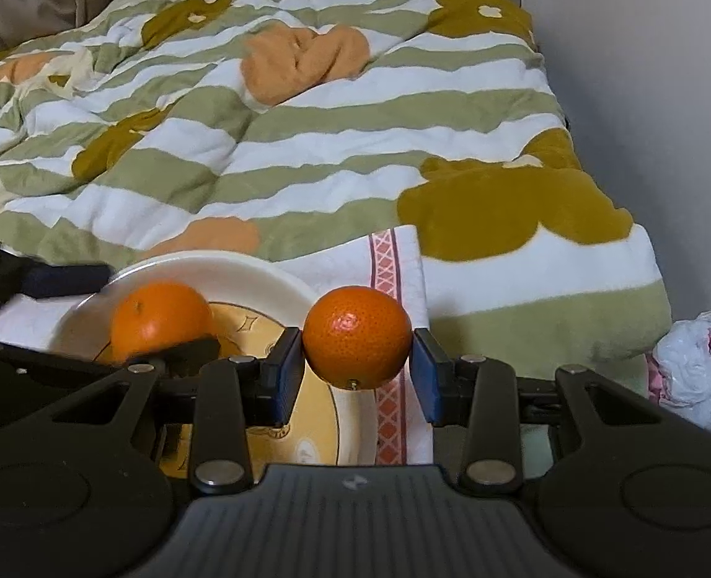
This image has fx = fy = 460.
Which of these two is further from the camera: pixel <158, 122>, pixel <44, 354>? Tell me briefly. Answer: My answer is pixel <158, 122>.
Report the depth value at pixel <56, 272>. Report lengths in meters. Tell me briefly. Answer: The depth is 0.189 m.
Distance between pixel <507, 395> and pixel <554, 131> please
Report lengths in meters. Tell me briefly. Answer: They're about 0.524 m apart.
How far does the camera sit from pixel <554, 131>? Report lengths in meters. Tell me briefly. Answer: Maybe 0.512 m.
